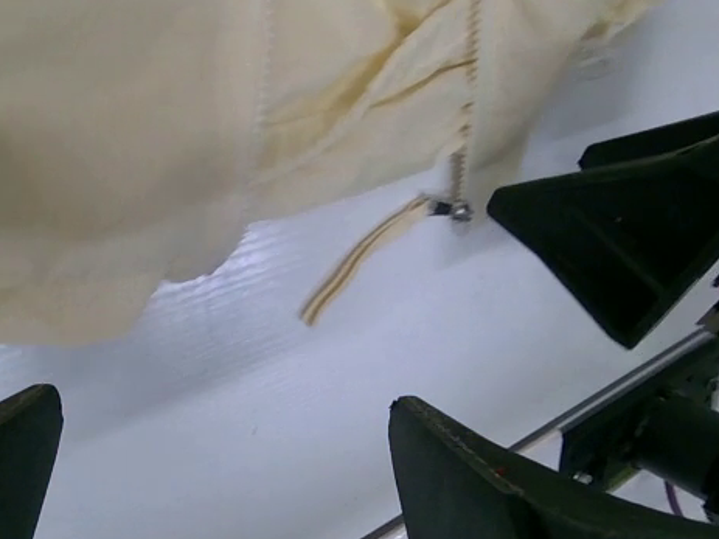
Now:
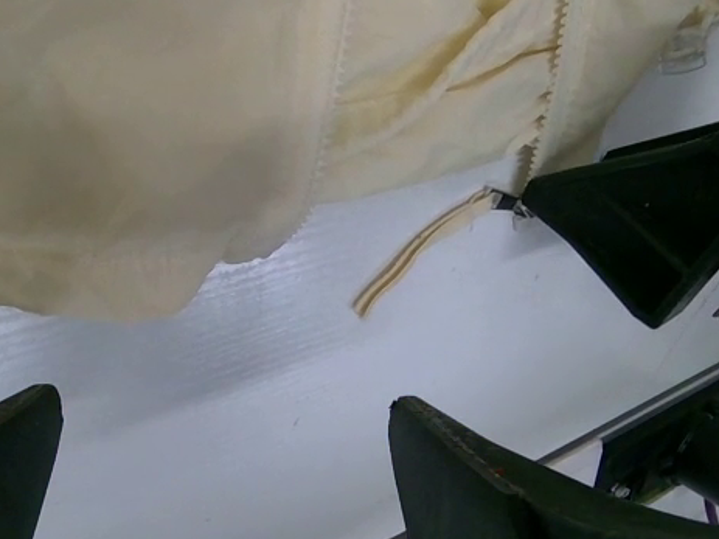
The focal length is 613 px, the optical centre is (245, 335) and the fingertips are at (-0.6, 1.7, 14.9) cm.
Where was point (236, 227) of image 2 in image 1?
[176, 248]
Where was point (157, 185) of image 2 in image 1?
[95, 213]
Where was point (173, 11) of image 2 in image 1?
[98, 51]
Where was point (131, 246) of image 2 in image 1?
[73, 272]
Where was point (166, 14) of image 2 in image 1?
[92, 54]
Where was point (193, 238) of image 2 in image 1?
[134, 261]
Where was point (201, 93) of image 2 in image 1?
[131, 125]
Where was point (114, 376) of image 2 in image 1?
[70, 396]
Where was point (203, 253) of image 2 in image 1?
[146, 274]
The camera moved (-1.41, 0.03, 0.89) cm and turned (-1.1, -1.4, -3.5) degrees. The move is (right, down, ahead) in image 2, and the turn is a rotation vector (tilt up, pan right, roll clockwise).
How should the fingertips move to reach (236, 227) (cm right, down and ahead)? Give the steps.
In image 1: (176, 248)
Lens distortion: small
Without the rotation = (176, 248) rotated by (1.1, 1.4, 3.5) degrees = (197, 233)
Disparity in x = 197 - 236 = -39 px
Pixels from centre = 197 - 245 = -48 px
Depth = (focal length × move right - pixels from centre × move ahead) / disparity = (613 × (-1.41) - (-48) × 0.89) / (-39) = (-864.33 - (-42.72)) / (-39) = -821.61 / (-39) = 21.1 cm
Right of the camera = (x - centre x) × depth / focal length = (236 - 245) × 21.1 / 613 = -0.3 cm
Down from the camera = (y - centre y) × depth / focal length = (227 - 335) × 21.1 / 613 = -3.7 cm
From the fingertips = (right, down, depth) - fingertips = (-0.3, -3.7, 21.1) - (-0.6, 1.7, 14.9) = (0.3, -5.4, 6.2) cm
Between the fingers? no
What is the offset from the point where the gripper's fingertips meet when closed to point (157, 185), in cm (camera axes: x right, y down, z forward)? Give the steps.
In image 1: (95, 213)
Lens distortion: small
Without the rotation = (95, 213) rotated by (1.1, 1.4, 3.5) degrees = (118, 193)
Disparity in x = 118 - 157 = -39 px
Pixels from centre = 118 - 245 = -127 px
Depth = (focal length × move right - pixels from centre × move ahead) / disparity = (613 × (-1.41) - (-127) × 0.89) / (-39) = (-864.33 - (-113.03)) / (-39) = -751.3 / (-39) = 19.3 cm
Right of the camera = (x - centre x) × depth / focal length = (157 - 245) × 19.3 / 613 = -2.8 cm
Down from the camera = (y - centre y) × depth / focal length = (185 - 335) × 19.3 / 613 = -4.7 cm
From the fingertips = (right, down, depth) - fingertips = (-2.8, -4.7, 19.3) - (-0.6, 1.7, 14.9) = (-2.2, -6.4, 4.4) cm
Between the fingers? no
